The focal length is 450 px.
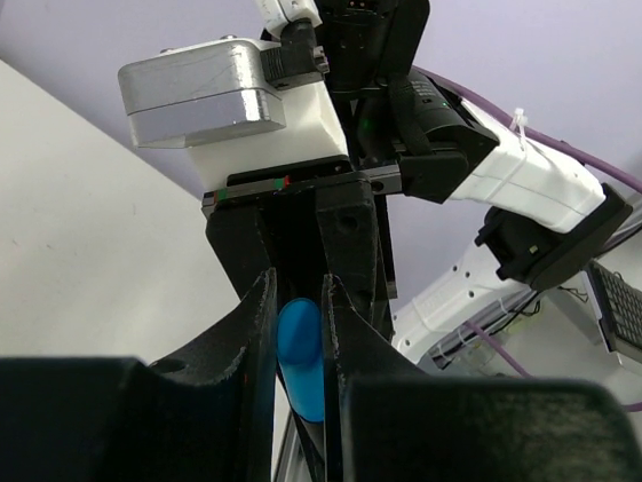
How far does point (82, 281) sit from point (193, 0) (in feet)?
1.471

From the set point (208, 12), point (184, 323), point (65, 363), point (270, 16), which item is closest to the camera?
point (65, 363)

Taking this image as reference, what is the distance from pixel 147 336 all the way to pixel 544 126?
2.177 ft

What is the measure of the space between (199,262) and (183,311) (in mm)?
105

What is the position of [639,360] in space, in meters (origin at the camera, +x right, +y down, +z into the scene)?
(0.477, 0.179, 0.667)

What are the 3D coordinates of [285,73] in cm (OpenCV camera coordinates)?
(-1.1, -5.0, 13.2)

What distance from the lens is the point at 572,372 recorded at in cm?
104.0

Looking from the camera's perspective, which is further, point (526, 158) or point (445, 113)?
point (526, 158)

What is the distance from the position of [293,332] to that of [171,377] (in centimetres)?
7.7

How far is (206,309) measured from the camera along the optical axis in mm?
646

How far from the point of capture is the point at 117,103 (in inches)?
30.64

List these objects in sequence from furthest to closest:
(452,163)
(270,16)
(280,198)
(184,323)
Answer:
(184,323)
(452,163)
(280,198)
(270,16)

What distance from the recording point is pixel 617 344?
2.082ft

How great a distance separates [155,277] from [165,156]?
0.914 ft

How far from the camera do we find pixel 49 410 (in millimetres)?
33

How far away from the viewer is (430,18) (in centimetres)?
64.7

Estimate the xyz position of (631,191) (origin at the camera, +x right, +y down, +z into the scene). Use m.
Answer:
(0.524, -0.083, 0.747)

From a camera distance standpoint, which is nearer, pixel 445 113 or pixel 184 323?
pixel 445 113

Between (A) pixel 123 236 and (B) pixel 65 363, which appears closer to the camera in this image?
(B) pixel 65 363

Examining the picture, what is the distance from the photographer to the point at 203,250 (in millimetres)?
726

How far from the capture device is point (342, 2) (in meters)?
0.187

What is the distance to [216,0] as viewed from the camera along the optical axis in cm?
67.2
